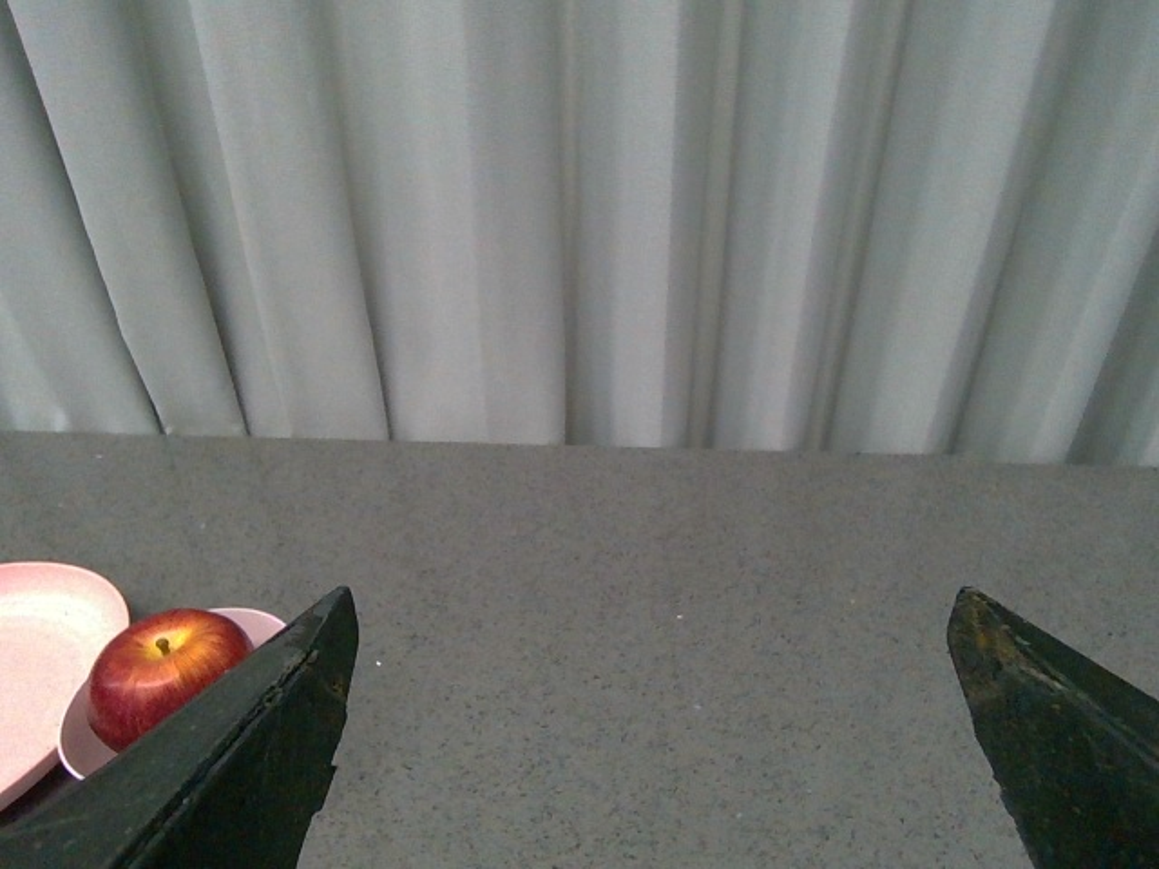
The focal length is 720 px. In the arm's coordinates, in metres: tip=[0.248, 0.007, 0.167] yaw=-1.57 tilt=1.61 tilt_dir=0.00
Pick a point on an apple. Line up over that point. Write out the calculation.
Apple: at (163, 665)
Going straight down, the gripper lands: below the image
Error right in the image ≈ -0.219 m
Error up in the image ≈ 0.182 m
Image right, in the arm's axes = (cos(yaw), sin(yaw)) = (cos(-1.57), sin(-1.57)) = (0.001, -1.000)
Image up, in the arm's axes = (-sin(yaw), cos(yaw)) = (1.000, 0.001)
Move = error right × image right + error up × image up = -0.219 × (0.001, -1.000) + 0.182 × (1.000, 0.001) = (0.182, 0.219) m
New position = tip + move = (0.248, 0.007) + (0.182, 0.219) = (0.430, 0.226) m
Length of the move = √(0.182² + 0.219²) = 0.285 m
Lined up before the move (within 0.02 m)? 0.285 ≥ 0.02, so no
